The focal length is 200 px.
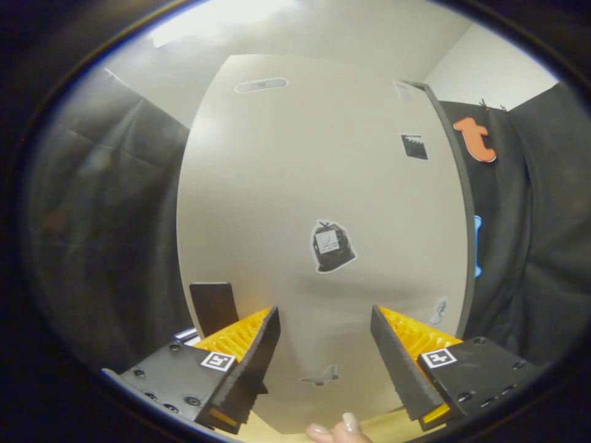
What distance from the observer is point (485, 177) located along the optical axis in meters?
0.479

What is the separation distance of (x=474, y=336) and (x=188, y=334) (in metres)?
1.132

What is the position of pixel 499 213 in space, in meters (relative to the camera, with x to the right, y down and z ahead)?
(0.737, -0.049, 0.453)

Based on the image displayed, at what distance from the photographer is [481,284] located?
486 mm

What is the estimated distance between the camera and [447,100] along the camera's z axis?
1.705 ft

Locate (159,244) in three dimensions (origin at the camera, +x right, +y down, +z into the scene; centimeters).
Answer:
(-63.4, 10.9, 77.2)

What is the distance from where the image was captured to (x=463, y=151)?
0.518 m

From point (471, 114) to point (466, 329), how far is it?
3.524 feet

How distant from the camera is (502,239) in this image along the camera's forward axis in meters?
0.446

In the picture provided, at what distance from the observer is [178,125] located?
2.737 feet

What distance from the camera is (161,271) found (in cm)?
74.1

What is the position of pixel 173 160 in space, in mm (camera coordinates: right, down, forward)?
(-647, -357, 862)

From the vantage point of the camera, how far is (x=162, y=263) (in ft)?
2.495

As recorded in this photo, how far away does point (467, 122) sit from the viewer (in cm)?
48.6
